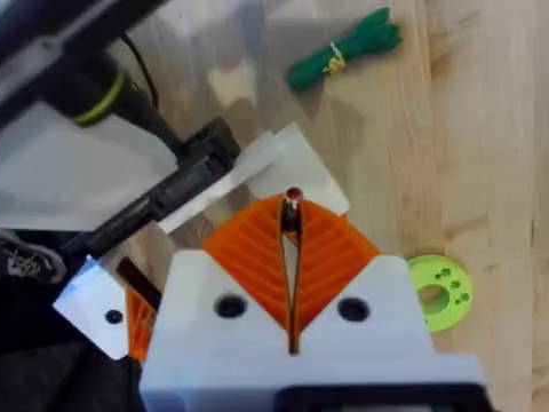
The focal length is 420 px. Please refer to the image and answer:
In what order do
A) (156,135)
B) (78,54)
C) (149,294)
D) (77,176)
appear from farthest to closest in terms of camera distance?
(149,294) > (156,135) > (77,176) > (78,54)

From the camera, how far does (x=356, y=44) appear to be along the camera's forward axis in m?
0.35

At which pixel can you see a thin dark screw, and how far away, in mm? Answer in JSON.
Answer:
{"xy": [289, 206], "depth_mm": 185}

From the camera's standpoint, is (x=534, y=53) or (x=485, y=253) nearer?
(x=534, y=53)

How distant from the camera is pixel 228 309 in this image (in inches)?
5.67

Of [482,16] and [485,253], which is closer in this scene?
[482,16]

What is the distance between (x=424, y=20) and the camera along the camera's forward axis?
361 millimetres

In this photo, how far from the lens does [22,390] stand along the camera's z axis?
1.66 metres

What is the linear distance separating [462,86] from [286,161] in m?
0.25

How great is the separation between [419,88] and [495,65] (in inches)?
2.78

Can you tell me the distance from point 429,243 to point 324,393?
362 mm

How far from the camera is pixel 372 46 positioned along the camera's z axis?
35.4cm

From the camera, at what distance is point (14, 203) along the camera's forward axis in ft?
0.50

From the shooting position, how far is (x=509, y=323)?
0.48 m

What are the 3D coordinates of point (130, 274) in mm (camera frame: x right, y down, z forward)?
(-88, 42, 258)

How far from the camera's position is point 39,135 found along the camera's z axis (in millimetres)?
130

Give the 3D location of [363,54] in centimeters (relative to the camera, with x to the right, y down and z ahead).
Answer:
(7.7, -13.2, 36.1)

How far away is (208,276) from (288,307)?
31 millimetres
